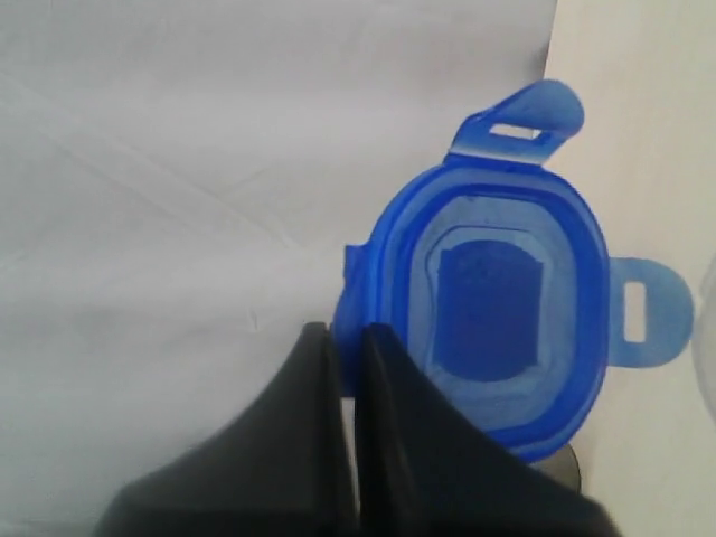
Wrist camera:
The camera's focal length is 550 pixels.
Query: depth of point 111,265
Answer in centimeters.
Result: 50.1
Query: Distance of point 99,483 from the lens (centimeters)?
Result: 53.1
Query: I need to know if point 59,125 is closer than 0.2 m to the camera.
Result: No
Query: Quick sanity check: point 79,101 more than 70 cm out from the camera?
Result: No
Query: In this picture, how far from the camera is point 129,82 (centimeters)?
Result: 47.5
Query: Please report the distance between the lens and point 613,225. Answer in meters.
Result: 0.452
